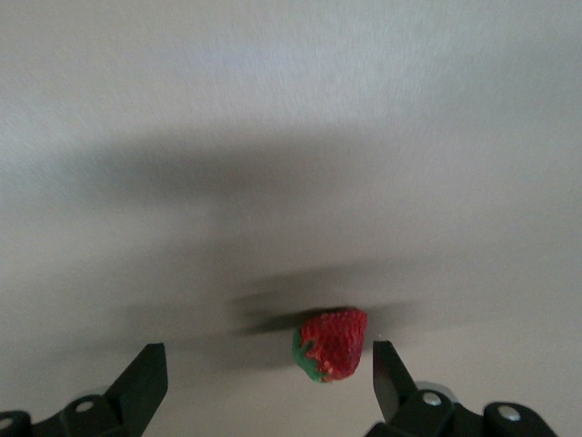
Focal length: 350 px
Does the berry @ (332, 345) lie on the left-hand or right-hand side of the gripper? -> right
What's the z-distance of the berry @ (332, 345) from the camera (centimetres)? Number only. -> 15.6
